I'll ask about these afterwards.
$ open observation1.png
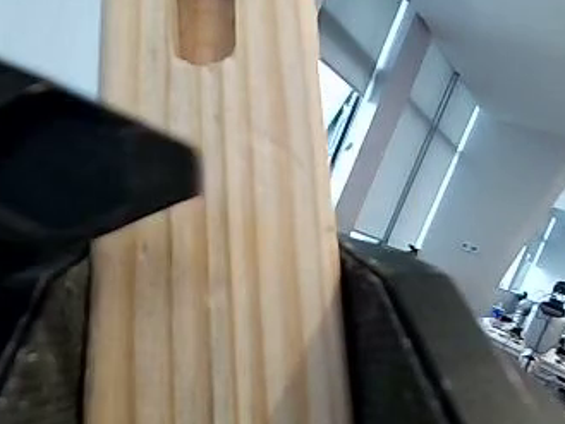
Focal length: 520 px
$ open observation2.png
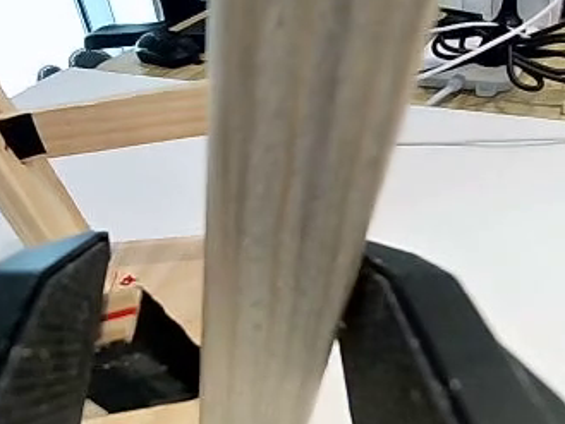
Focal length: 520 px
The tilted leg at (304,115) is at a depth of 5.8 cm.
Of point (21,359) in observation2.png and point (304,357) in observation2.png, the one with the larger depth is point (304,357) in observation2.png.
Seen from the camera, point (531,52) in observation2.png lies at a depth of 47.9 cm.
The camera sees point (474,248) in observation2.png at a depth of 33.1 cm.
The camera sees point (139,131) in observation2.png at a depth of 24.0 cm.
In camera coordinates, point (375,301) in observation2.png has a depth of 7.8 cm.
